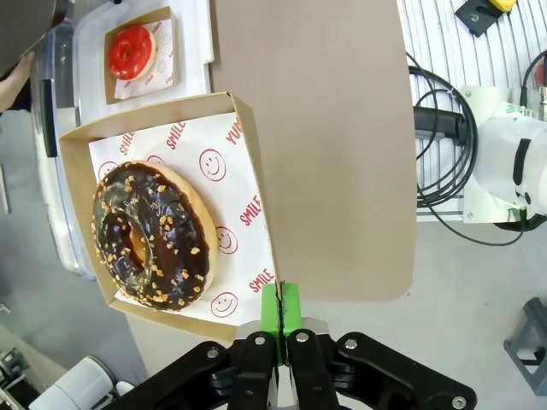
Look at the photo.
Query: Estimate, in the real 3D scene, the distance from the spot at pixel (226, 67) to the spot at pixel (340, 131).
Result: 18.4 centimeters
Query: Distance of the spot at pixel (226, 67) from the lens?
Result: 40.4 centimeters
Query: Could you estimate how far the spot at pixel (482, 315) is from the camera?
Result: 121.1 centimeters
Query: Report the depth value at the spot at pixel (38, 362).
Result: 316.0 centimeters
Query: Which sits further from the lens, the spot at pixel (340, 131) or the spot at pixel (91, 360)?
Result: the spot at pixel (91, 360)
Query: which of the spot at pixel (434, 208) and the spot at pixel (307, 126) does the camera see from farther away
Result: the spot at pixel (434, 208)
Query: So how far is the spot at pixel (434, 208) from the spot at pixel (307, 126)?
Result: 27.6 centimeters
